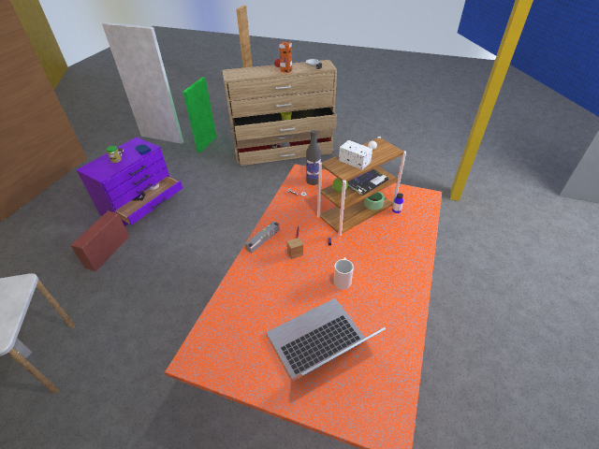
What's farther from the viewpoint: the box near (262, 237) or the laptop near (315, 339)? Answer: the box
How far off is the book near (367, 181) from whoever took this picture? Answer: 1.71m
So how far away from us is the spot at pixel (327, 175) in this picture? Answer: 2.05m
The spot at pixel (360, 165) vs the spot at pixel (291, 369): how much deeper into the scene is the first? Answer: 0.30m
